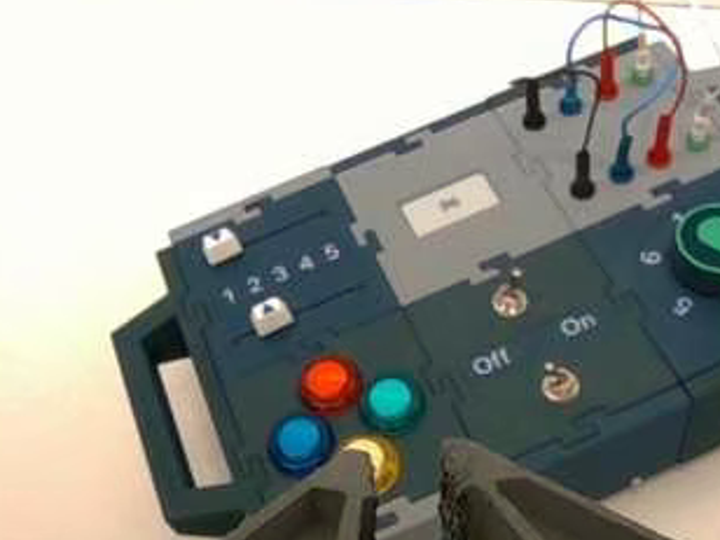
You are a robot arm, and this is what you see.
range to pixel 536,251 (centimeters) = 51
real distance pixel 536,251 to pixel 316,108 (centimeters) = 26
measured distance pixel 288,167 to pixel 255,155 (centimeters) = 3
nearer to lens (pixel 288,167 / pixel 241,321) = pixel 241,321
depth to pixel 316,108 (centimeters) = 71
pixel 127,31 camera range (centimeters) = 80
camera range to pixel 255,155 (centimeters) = 70
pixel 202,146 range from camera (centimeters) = 71
